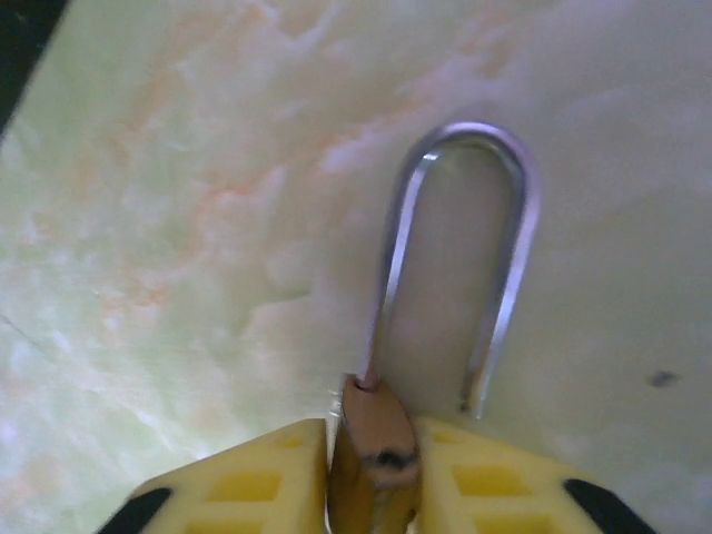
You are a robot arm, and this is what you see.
Question: Estimate the camera's range to the surface at [381, 197].
Answer: The surface at [381, 197] sits about 3.3 in away.

Question: What's the difference between how far the surface at [83, 358] is and how far the surface at [562, 38] is from the camera?
Answer: by 3.3 in

Question: Distance from the brass padlock near [375, 446] to the surface at [562, 38]?
Answer: My estimate is 2.9 in.

Question: The brass padlock near [375, 446] is how far from the camera?
Answer: The brass padlock near [375, 446] sits about 3.0 in away.

Question: How far back from the lens is the surface at [543, 495]?
Answer: Looks like 2.4 in.

Question: Say the depth of the surface at [501, 305].
Answer: The surface at [501, 305] sits about 3.1 in away.

